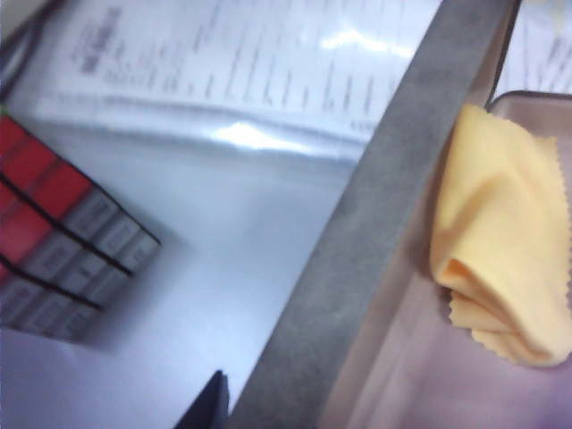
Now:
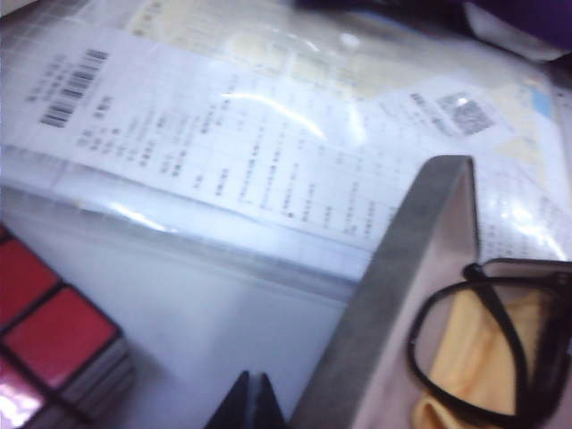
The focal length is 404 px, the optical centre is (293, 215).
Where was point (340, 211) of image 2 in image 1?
[315, 89]
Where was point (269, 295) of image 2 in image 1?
[255, 171]
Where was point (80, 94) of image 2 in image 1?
[104, 44]
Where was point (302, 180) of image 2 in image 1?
[280, 70]
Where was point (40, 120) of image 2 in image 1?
[79, 70]
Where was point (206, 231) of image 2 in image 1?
[200, 128]
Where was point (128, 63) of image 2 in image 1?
[136, 10]
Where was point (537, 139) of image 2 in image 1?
out of view
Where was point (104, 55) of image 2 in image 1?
[118, 11]
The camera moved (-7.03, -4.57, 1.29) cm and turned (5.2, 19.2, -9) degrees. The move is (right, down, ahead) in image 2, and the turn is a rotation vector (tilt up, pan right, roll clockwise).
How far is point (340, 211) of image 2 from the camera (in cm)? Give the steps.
Same point in image 1: (315, 89)
Lens distortion: small
With the camera's turn undone = (315, 89) rotated by (-5.2, -19.2, 9) degrees = (195, 119)
Parallax in x = 195 - 340 = -145 px
Pixels from centre = 195 - 293 = -98 px
Depth = (focal length * move right - pixels from centre * move ahead) / parallax = (404 * (-7.03) - (-98) * 1.29) / (-145) = (-2840.12 - (-126.42)) / (-145) = -2713.7 / (-145) = 18.7 cm
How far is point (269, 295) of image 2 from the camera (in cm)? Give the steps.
Same point in image 1: (255, 171)
Lens distortion: small
With the camera's turn undone = (255, 171) rotated by (-5.2, -19.2, 9) degrees = (115, 189)
Parallax in x = 115 - 269 = -154 px
Pixels from centre = 115 - 293 = -178 px
Depth = (focal length * move right - pixels from centre * move ahead) / parallax = (404 * (-7.03) - (-178) * 1.29) / (-154) = (-2840.12 - (-229.62)) / (-154) = -2610.5 / (-154) = 17.0 cm
